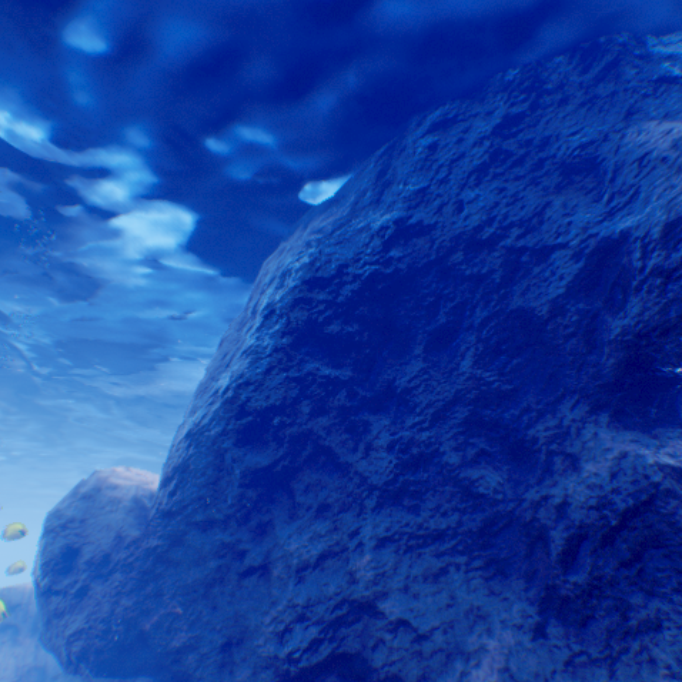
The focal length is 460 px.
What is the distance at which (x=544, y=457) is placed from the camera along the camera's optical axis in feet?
17.6

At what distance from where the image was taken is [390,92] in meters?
7.00

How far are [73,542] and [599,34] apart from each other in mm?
11844

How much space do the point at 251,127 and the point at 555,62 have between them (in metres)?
4.50

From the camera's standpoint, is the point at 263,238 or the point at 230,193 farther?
the point at 263,238

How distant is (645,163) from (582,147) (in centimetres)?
102

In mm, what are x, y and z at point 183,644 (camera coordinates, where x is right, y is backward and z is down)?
(-2477, -6903, 4783)

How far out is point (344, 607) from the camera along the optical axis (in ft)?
18.4

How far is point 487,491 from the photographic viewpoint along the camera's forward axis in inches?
221

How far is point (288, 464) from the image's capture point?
6919mm

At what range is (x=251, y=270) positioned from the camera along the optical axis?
1068cm

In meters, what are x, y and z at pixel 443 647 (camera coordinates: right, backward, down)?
(1.18, -4.99, 3.53)

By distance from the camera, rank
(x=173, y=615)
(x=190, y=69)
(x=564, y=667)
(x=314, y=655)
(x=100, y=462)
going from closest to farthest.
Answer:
(x=564, y=667), (x=314, y=655), (x=190, y=69), (x=173, y=615), (x=100, y=462)

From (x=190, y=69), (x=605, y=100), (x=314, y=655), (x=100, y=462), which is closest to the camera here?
(x=314, y=655)

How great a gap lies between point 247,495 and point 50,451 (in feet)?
71.9

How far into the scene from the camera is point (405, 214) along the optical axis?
275 inches

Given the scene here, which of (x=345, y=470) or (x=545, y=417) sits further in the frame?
(x=345, y=470)

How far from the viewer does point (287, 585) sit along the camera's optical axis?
20.3 ft

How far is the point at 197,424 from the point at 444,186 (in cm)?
547

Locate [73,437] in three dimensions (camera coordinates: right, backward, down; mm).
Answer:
(-12750, -21805, 4669)

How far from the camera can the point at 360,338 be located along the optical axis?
23.1 ft

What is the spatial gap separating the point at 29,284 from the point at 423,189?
9440 mm
